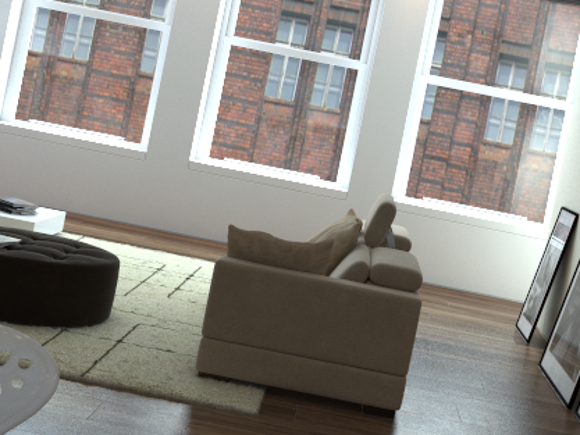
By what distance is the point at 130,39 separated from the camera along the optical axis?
11412mm

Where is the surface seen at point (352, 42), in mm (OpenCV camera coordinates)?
(578, -1621, 11323)

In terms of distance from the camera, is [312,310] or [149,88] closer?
[312,310]

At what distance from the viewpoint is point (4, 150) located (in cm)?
1124

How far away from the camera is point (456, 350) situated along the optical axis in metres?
8.06

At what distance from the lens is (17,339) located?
2.58 metres

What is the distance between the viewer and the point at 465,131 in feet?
37.0

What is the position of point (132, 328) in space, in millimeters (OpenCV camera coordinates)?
(-844, 594, 6781)

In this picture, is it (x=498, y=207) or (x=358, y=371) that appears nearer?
(x=358, y=371)

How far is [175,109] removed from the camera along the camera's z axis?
1111cm

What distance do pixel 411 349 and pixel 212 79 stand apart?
5.96 metres

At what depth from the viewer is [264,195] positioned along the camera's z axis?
11121mm

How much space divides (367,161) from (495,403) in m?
4.59

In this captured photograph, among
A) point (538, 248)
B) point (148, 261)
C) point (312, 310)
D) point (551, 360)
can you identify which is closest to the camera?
point (312, 310)

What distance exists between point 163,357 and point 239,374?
483mm

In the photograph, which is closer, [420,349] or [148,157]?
[420,349]

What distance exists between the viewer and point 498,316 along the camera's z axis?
9969 mm

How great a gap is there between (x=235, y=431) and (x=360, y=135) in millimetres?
6066

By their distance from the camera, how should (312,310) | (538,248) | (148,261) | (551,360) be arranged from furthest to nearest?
(538,248) → (148,261) → (551,360) → (312,310)

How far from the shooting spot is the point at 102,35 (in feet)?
37.5

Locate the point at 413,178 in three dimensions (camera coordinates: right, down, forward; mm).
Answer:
(1143, -359, 11359)

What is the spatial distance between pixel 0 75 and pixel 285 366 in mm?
6262

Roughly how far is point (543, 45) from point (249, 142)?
2861 millimetres
